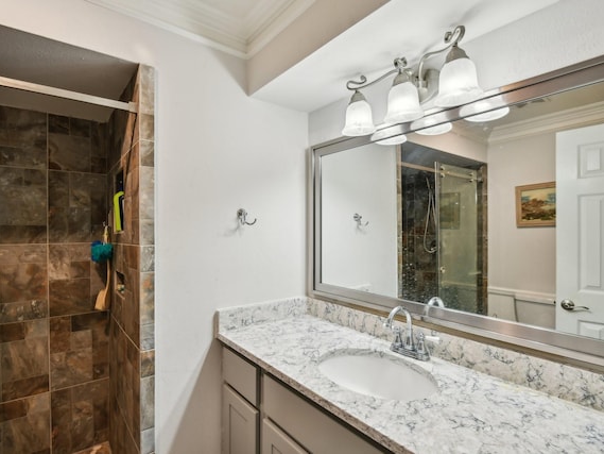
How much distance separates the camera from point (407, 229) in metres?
1.55

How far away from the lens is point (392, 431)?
827mm

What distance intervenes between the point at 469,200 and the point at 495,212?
0.35ft

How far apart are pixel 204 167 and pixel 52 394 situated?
5.84 ft

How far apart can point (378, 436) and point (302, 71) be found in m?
1.42

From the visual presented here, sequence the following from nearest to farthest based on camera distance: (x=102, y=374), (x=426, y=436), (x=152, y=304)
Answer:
(x=426, y=436)
(x=152, y=304)
(x=102, y=374)

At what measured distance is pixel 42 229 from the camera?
6.26 feet

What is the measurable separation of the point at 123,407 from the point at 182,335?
63cm

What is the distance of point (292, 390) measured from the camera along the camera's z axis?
3.77 feet

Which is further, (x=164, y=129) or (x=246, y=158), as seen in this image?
(x=246, y=158)

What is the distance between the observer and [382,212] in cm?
168

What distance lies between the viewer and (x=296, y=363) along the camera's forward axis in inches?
48.6

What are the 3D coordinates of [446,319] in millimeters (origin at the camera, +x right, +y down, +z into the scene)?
(588, 379, 1319)

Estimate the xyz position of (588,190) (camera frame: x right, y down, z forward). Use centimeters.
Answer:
(87, -11, 101)

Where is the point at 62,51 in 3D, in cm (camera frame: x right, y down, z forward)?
(-96, -70, 122)

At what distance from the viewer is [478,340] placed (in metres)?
1.22

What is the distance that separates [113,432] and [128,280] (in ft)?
3.83

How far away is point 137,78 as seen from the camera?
1.36m

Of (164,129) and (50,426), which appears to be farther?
(50,426)

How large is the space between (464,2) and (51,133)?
91.8 inches

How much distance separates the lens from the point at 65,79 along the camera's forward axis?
1456 mm

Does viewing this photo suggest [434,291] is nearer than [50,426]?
Yes

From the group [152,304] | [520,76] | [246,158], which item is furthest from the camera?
[246,158]
